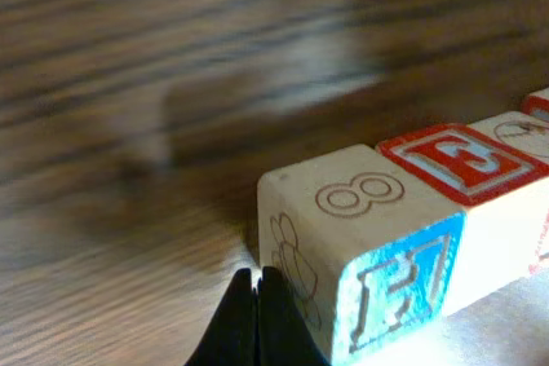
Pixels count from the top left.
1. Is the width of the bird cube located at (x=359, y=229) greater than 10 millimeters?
yes
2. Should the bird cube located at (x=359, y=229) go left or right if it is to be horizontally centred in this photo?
left
